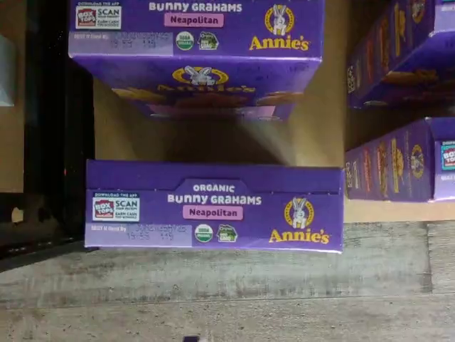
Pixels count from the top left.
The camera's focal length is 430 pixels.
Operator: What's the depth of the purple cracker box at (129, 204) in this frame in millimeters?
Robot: 225 millimetres
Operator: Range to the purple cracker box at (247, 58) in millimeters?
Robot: 229 millimetres
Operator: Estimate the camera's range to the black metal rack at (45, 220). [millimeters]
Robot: 335 millimetres
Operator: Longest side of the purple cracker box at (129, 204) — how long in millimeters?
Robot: 134 millimetres
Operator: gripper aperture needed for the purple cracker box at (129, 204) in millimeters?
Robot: 43 millimetres
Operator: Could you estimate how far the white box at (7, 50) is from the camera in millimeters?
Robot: 415 millimetres
